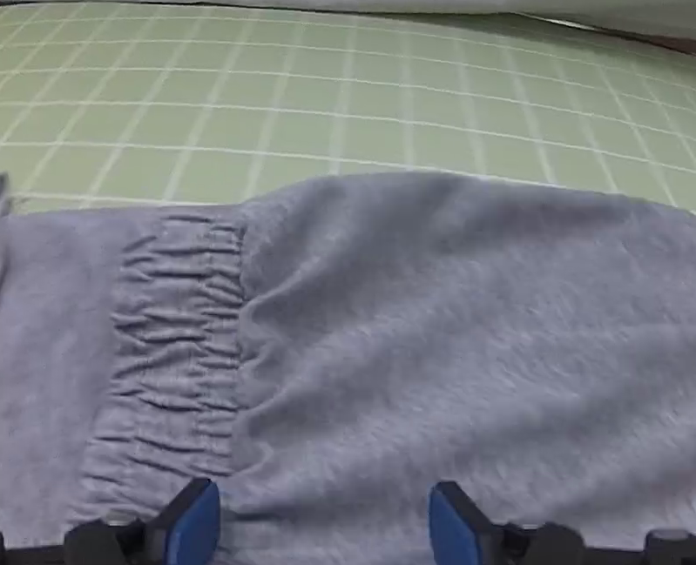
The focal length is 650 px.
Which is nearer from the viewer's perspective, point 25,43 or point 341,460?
point 341,460

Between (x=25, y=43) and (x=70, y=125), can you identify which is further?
(x=25, y=43)

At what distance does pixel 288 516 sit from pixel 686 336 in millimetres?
152

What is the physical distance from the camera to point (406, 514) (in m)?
0.164

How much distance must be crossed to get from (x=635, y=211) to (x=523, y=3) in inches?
10.62

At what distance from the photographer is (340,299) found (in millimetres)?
210

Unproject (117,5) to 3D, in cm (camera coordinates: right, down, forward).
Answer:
(-18.7, -23.2, 48.1)

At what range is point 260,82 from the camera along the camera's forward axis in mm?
382

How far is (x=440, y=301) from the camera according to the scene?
0.714 feet

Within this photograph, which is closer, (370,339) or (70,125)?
(370,339)

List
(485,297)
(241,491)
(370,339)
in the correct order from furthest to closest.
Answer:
(485,297), (370,339), (241,491)

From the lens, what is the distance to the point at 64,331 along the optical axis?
0.727ft

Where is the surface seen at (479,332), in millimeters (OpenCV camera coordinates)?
(44, 16, 214)

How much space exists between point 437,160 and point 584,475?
7.80 inches

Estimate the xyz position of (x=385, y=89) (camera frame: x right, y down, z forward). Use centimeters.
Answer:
(2.3, -11.8, 38.5)

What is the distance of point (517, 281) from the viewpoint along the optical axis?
0.231 meters

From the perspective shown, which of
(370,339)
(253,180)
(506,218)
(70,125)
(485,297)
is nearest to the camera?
(370,339)

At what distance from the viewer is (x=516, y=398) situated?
193 mm

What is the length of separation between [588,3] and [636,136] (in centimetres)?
14.7

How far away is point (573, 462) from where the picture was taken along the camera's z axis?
0.585ft

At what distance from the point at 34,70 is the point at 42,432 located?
29.8cm

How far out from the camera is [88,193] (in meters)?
0.291

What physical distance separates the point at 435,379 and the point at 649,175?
0.751 feet
